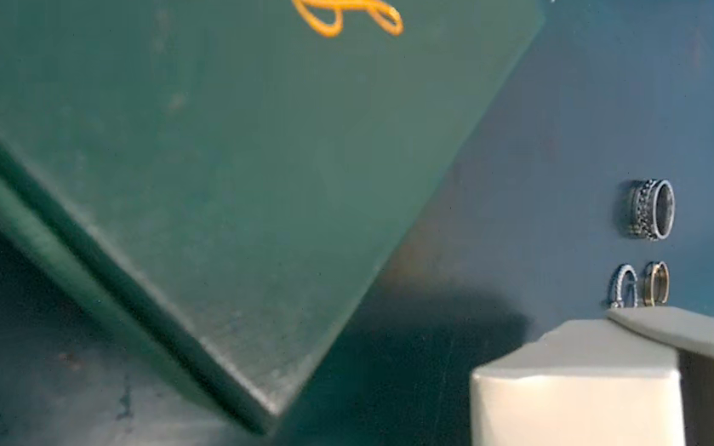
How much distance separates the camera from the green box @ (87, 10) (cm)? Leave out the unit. 5.1
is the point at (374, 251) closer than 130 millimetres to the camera Yes.
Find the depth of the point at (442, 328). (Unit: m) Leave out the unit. 0.139
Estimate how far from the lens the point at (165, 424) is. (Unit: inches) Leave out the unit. 3.6
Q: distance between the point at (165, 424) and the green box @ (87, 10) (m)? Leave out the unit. 0.064
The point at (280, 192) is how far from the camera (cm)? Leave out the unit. 6.6
